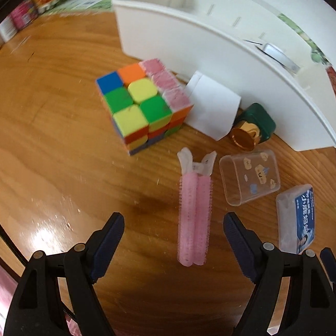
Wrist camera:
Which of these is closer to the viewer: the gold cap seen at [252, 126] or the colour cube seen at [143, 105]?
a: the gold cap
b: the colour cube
b
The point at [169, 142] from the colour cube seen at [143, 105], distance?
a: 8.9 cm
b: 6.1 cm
b
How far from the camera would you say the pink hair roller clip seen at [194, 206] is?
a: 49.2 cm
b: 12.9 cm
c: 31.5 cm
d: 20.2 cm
b
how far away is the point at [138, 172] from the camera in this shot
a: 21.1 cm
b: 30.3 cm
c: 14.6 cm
c
